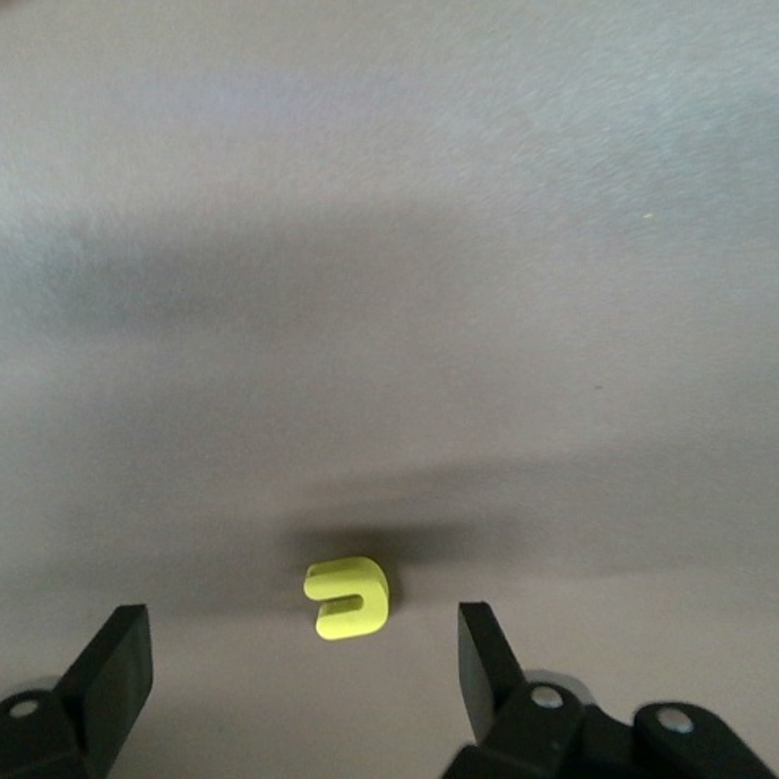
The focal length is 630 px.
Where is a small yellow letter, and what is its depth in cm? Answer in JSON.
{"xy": [348, 598], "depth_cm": 19.9}
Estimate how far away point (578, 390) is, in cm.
17.4
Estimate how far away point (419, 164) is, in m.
0.161
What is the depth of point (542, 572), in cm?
19.1
